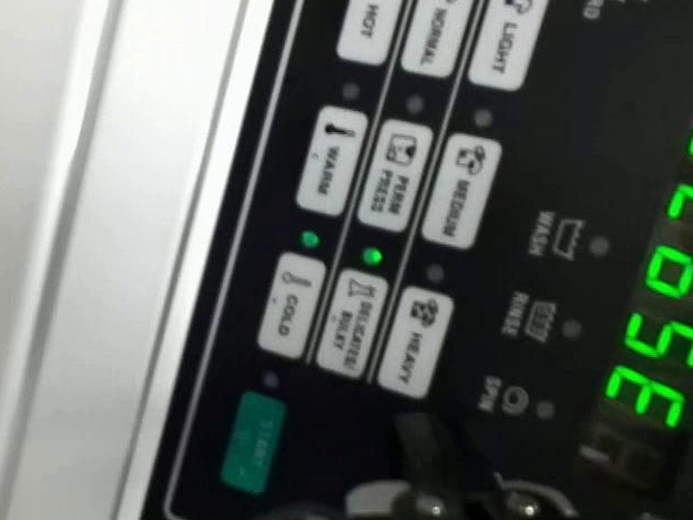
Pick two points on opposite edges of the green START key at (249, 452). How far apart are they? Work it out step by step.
True size: about 2.4 cm
Edges: (239, 490), (266, 394)
Apparent size = sqrt((266 - 239)^2 + (490 - 394)^2) = 100 px
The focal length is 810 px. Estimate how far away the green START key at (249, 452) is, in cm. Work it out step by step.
Distance from the camera = focal length * true size / apparent size = 810 * 2.4 / 100 = 19.4 cm
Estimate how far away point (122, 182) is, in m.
0.207
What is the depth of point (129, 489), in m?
0.209
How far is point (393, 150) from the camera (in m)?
0.181
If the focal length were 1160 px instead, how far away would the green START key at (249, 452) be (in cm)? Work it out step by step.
Distance from the camera = focal length * true size / apparent size = 1160 * 2.4 / 100 = 27.8 cm
